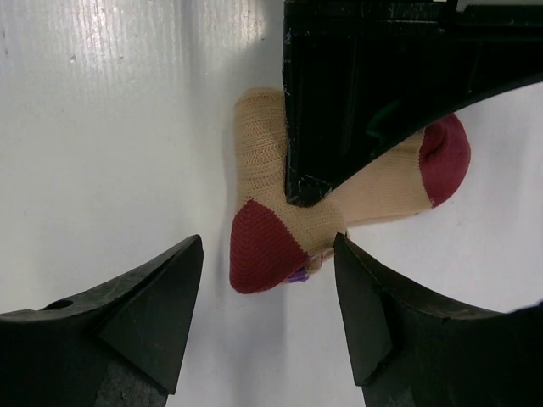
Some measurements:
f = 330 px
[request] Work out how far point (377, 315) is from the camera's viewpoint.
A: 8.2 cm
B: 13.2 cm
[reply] A: 8.2 cm
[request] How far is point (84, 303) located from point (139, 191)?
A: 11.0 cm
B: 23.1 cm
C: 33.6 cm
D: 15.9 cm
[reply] A: 11.0 cm
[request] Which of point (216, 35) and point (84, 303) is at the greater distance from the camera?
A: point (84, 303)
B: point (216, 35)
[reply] B: point (216, 35)
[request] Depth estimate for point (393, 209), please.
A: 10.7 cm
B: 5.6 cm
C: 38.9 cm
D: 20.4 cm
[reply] D: 20.4 cm
